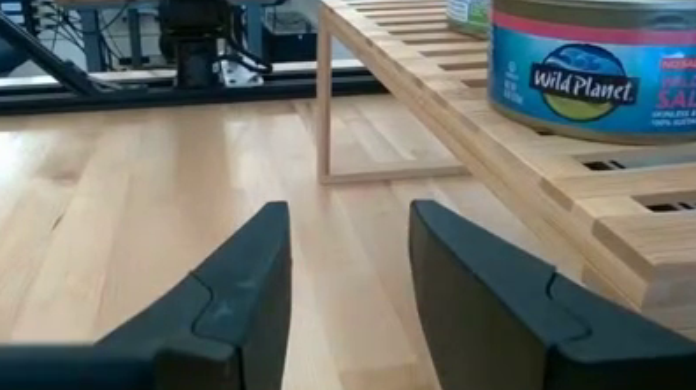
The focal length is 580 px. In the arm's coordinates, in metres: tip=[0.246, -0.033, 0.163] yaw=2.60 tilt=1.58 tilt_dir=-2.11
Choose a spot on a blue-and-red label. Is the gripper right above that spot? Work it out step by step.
Blue-and-red label: at (603, 79)
Spot straight below the gripper: below the picture
Error right in the picture ≈ 0.081 m
Error up in the picture ≈ 0.066 m
Picture right, in the arm's axes = (cos(yaw), sin(yaw)) = (cos(2.60), sin(2.60)) = (-0.857, 0.516)
Picture up, in the arm's axes = (-sin(yaw), cos(yaw)) = (-0.516, -0.857)
Move = error right × picture right + error up × picture up = 0.081 × (-0.857, 0.516) + 0.066 × (-0.516, -0.857) = (-0.103, -0.015) m
Goal = tip + move = (0.246, -0.033) + (-0.103, -0.015) = (0.143, -0.048) m
Distance to move = √((-0.103)² + (-0.015)²) = 0.104 m
Lined up (within 0.02 m)? 0.104 ≥ 0.02, so no
